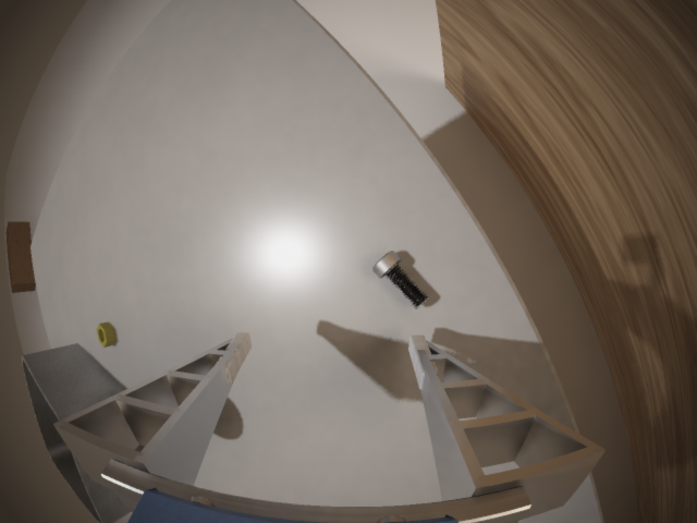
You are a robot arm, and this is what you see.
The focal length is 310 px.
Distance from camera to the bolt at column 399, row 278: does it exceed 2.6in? Yes
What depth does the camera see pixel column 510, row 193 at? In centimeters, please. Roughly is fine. Roughly 64cm
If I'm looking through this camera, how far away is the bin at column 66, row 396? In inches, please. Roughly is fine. Roughly 7in
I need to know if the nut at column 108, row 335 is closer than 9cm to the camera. No
